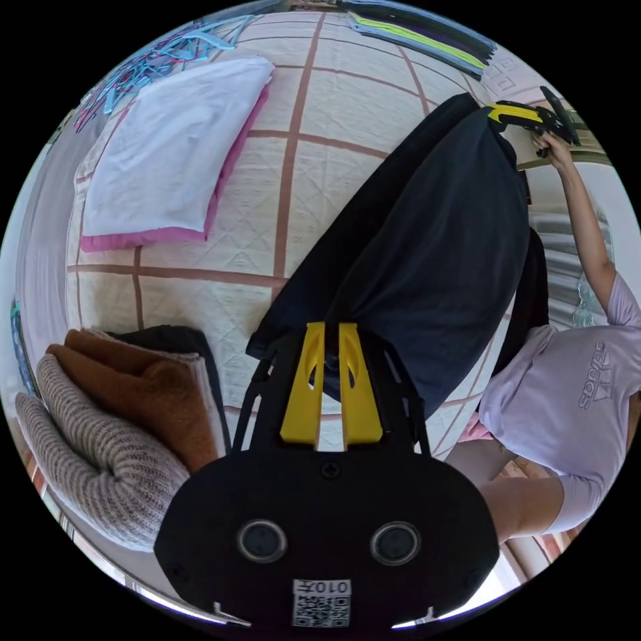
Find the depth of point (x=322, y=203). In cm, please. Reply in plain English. Somewhere near 23.2 cm.
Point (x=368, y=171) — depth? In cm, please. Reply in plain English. Depth: 22.3 cm.
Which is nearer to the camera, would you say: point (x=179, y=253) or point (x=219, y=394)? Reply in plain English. Point (x=179, y=253) is closer to the camera.
